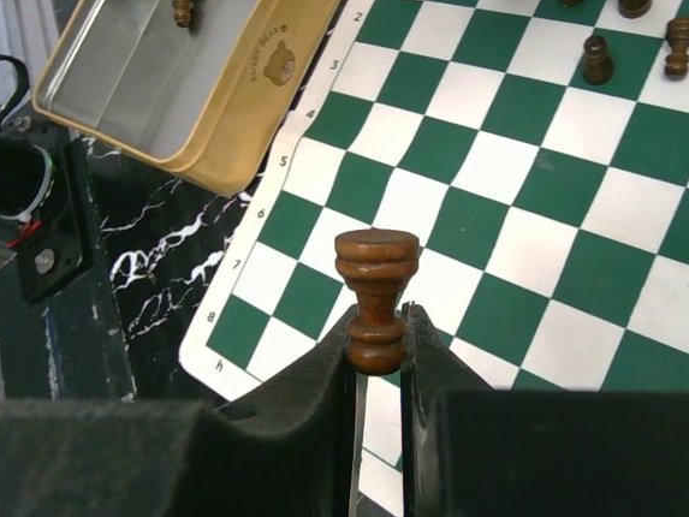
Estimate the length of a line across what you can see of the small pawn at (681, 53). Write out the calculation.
Real span ≈ 2.9 cm
Edges: (681, 79), (683, 17)
Apparent span = √((683 - 681)² + (79 - 17)²) = 62 px
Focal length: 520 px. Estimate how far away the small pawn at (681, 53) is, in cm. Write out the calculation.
Depth = focal length × real span / apparent span = 520 × 2.9 / 62 = 24.3 cm
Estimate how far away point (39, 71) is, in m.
0.499
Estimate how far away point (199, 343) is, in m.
0.334
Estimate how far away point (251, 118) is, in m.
0.332
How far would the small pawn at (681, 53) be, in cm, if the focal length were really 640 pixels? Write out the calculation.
Depth = focal length × real span / apparent span = 640 × 2.9 / 62 = 29.9 cm
